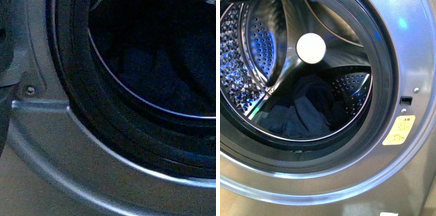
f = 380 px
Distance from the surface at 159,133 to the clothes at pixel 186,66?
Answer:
16.6 centimetres.
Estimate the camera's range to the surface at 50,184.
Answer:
42.4 centimetres.
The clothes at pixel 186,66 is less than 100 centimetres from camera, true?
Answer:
Yes.
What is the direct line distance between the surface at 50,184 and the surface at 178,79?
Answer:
25.0 centimetres.
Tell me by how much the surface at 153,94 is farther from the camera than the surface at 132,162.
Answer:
10.1 centimetres.
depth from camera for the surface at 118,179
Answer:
43.6 centimetres.
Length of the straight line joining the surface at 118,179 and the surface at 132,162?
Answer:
2.8 centimetres.
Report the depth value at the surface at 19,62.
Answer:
33.3 centimetres.
